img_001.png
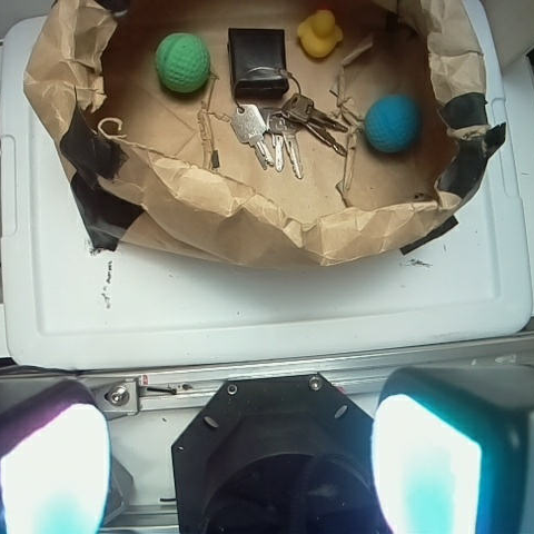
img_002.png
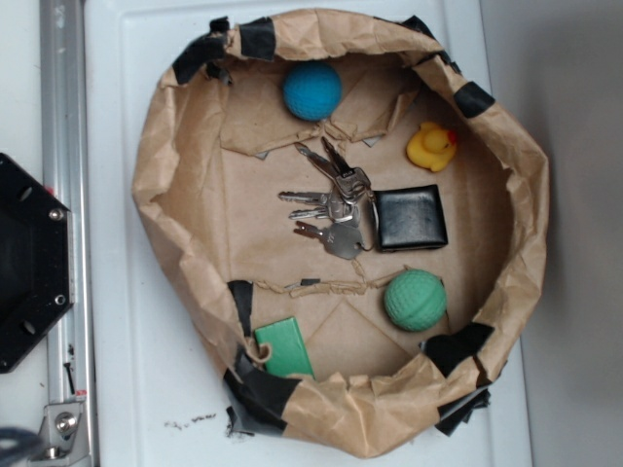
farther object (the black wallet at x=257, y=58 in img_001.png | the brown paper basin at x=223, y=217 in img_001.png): The black wallet
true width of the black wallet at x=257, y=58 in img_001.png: 4.1 cm
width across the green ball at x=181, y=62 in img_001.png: 4.1 cm
